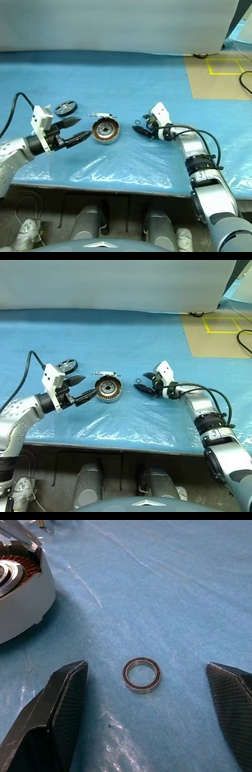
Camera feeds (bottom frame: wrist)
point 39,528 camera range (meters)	0.270
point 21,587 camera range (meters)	0.116
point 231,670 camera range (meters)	0.086
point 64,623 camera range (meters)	0.145
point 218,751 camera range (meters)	0.086
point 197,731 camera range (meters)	0.092
